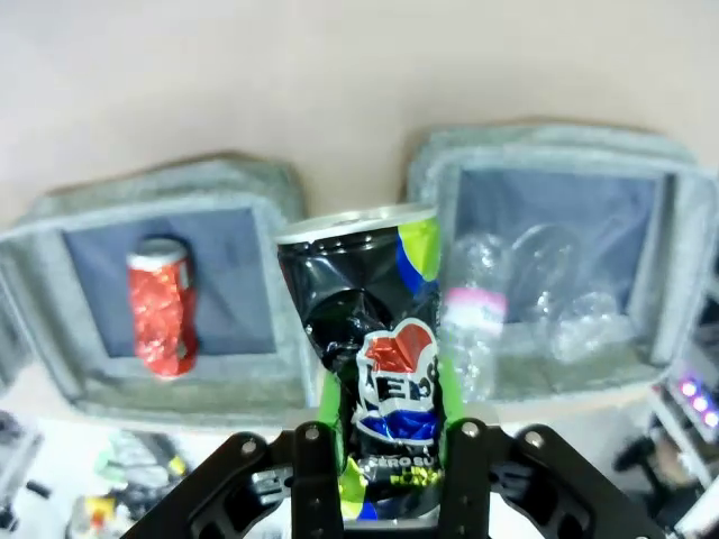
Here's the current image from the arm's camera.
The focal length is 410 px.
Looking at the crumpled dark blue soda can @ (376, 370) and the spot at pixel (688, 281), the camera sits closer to the crumpled dark blue soda can @ (376, 370).
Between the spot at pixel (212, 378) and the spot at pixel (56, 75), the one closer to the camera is the spot at pixel (56, 75).
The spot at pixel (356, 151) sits 31.8cm from the camera.
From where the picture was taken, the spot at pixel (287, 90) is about 29.2cm away.
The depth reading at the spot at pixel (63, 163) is 30.7cm.
